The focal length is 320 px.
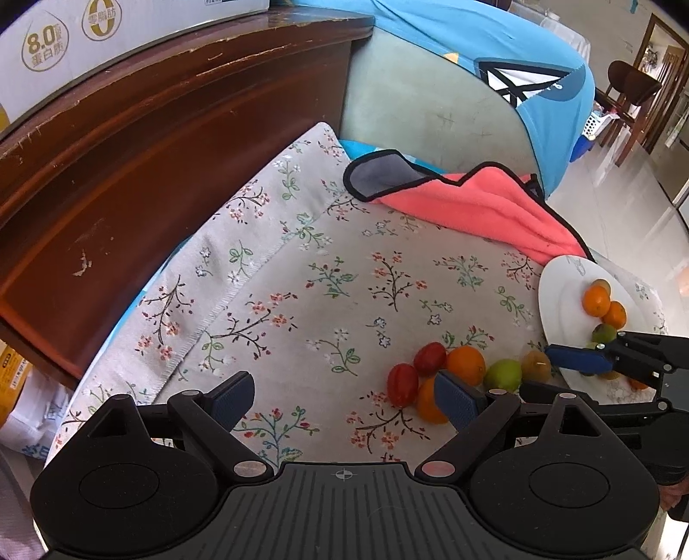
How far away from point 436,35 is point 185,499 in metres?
0.433

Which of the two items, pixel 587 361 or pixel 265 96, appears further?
pixel 265 96

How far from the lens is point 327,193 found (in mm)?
325

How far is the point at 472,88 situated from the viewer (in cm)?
30.5

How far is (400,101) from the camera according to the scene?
1.193 feet

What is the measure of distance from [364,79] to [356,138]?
0.094 meters

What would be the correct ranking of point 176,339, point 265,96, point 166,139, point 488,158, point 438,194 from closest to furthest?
point 166,139 < point 176,339 < point 265,96 < point 438,194 < point 488,158

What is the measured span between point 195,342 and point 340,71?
0.343 m

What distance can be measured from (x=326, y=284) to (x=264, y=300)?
1.99 inches

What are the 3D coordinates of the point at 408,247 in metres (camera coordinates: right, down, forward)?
(0.058, -0.046, 0.294)

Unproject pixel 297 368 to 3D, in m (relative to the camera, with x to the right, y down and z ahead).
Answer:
(-0.033, 0.048, 0.215)

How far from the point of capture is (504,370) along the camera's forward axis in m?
0.204

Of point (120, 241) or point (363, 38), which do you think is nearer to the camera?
point (120, 241)

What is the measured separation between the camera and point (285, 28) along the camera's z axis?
180 mm

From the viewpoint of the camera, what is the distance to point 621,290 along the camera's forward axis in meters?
0.292

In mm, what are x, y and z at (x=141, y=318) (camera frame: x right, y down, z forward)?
(-139, 14, 187)

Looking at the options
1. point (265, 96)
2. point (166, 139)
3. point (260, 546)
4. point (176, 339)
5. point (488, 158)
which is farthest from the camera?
point (488, 158)

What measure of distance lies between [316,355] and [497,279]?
19.1 cm

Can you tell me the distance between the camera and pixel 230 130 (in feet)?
0.717

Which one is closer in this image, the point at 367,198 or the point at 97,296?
the point at 97,296

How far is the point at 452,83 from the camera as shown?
31.2 centimetres

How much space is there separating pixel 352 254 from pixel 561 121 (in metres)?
0.304

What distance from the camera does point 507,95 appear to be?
287 mm
